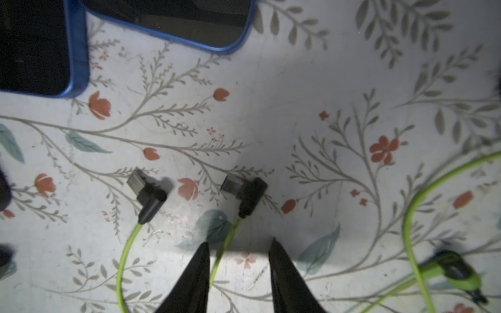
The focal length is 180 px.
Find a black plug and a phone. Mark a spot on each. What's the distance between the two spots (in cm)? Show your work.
Black plug: pixel (248, 190), depth ≈ 8.6 cm
Phone: pixel (209, 25), depth ≈ 6.9 cm
Difference across the image ≈ 6.6 cm
Depth difference = 8.6 − 6.9 = 1.7 cm
Total distance = √(difference across the image² + depth difference²) = √(6.6² + 1.7²) = 6.8 cm
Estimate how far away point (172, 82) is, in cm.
8.0
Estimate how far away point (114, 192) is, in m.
0.093
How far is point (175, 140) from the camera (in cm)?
8.6
